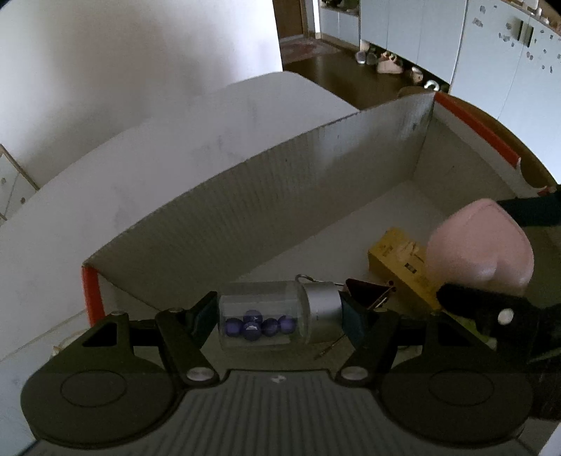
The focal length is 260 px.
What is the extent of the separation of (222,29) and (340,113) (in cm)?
83.4

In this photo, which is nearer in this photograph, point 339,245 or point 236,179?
point 236,179

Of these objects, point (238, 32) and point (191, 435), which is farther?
point (238, 32)

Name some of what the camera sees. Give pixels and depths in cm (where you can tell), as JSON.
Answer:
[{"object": "clear bead jar", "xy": [266, 314]}, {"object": "cardboard box", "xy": [245, 196], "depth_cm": 15.6}]

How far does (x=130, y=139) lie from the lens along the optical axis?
0.356m

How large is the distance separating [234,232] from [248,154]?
15.4cm

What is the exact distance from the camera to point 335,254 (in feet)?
0.710

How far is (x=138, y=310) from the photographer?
160 mm

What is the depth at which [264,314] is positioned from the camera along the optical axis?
132mm

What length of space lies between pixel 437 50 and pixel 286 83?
1671 millimetres

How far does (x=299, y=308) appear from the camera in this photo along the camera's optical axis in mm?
135

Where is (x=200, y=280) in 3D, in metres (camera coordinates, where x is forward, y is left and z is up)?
(0.191, 0.054, -0.028)

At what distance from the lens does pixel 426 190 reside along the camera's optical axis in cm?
22.9

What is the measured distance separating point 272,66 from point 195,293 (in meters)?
1.136

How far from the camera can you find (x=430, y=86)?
4.632 feet

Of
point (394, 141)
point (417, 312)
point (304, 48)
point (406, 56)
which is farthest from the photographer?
point (304, 48)

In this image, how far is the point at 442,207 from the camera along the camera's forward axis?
0.218 m

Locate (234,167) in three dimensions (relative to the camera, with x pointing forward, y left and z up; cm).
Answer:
(13.7, 2.1, 3.9)
